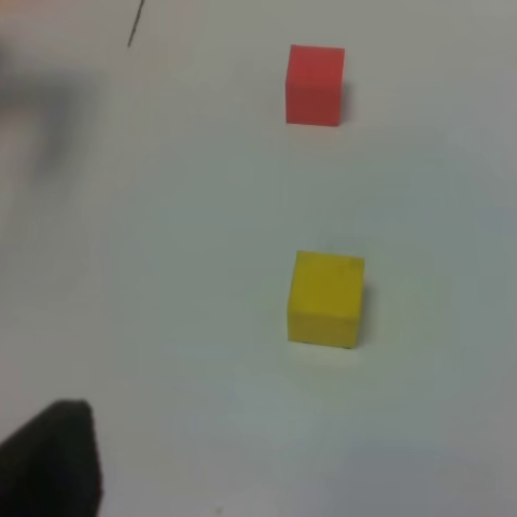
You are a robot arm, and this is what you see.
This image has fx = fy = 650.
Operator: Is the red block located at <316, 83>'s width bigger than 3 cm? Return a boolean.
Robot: True
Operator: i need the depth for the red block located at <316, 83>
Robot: 46.5 cm.
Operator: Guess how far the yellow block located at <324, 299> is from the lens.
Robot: 36.1 cm.
